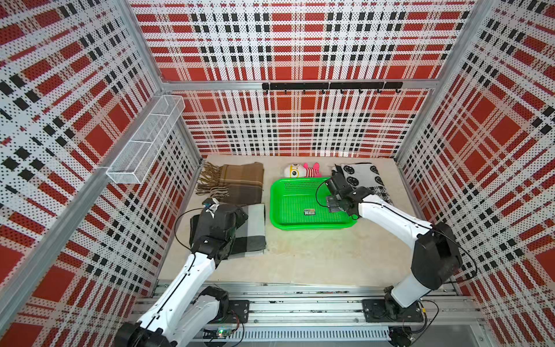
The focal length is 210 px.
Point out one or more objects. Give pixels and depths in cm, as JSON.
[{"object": "white wire mesh shelf", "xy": [127, 167], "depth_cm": 69.0}, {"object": "black hook rail", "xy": [321, 86], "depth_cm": 90.3}]
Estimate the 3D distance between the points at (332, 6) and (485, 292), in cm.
111.4
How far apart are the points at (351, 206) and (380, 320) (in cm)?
43.8
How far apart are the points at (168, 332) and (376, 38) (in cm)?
107.0
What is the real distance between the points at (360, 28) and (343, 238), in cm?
82.3
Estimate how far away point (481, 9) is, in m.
0.713
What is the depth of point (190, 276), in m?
0.490
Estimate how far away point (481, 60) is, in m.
0.741
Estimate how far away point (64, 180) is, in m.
0.536
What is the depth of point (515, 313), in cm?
63.6
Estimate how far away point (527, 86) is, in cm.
59.6
